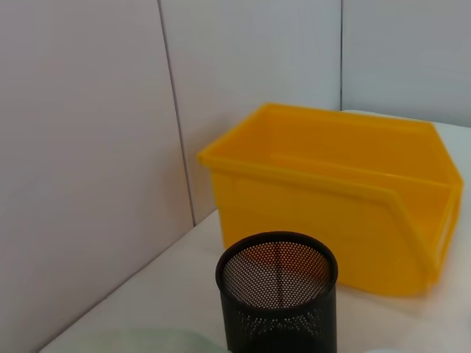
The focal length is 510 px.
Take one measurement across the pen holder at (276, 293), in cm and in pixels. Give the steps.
Real span ≈ 7.3 cm
Edge pixels: (219, 292), (335, 292)
Span in pixels = 335 - 219 = 116 px
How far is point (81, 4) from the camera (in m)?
0.39
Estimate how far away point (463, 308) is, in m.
0.44
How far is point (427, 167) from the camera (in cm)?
50.4
